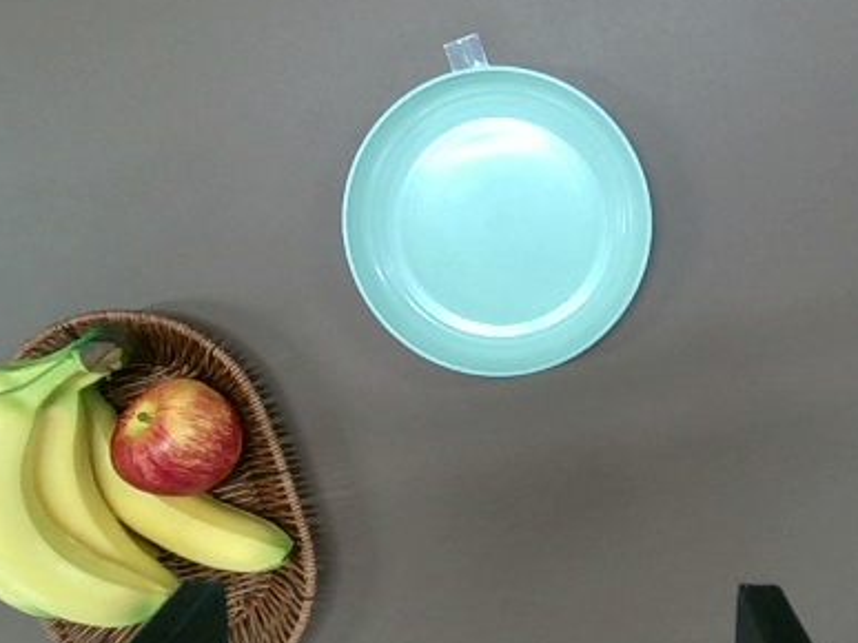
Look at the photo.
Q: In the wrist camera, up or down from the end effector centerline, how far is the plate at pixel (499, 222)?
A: Up 6.3 centimetres.
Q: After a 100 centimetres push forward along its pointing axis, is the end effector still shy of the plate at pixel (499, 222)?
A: No.
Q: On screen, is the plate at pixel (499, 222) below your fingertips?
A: No.
